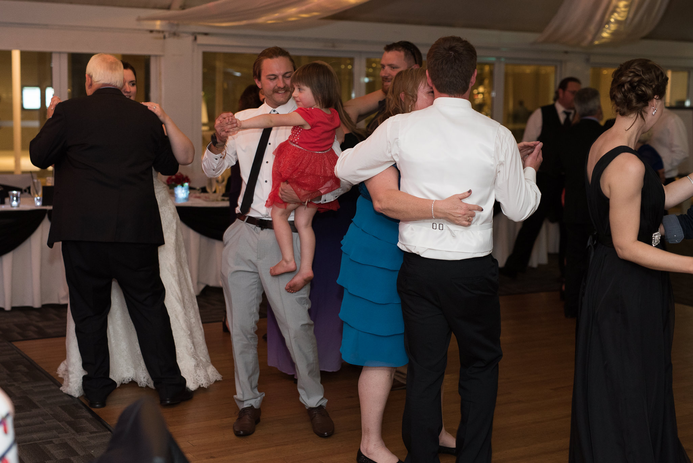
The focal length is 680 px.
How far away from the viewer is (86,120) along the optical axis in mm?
3021

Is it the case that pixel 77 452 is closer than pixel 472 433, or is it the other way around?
pixel 472 433

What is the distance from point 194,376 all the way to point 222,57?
5.15m

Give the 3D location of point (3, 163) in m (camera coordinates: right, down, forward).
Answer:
(-3.61, -0.72, 7.16)

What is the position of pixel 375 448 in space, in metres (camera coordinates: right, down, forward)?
(0.12, 0.86, 2.71)

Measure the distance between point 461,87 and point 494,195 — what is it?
0.38m

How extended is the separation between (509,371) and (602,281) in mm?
1755

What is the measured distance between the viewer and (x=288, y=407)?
3377mm

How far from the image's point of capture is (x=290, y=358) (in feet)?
12.2

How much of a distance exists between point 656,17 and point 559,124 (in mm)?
1878

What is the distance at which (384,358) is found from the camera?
2600mm

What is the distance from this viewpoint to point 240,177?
4.28 metres

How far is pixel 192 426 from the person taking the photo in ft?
10.2

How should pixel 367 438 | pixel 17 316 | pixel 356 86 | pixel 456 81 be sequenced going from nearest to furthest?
pixel 456 81 < pixel 367 438 < pixel 17 316 < pixel 356 86

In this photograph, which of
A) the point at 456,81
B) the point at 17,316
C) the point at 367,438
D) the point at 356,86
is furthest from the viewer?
the point at 356,86

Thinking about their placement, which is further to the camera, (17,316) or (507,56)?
(507,56)

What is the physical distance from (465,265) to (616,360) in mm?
616

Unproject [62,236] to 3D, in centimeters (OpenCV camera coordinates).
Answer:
(-129, 2, 309)

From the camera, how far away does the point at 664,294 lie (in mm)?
2355

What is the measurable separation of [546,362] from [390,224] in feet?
6.80

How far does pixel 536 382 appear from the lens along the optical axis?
3.79 m

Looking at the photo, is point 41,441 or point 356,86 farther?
point 356,86

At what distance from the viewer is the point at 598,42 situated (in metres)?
7.80
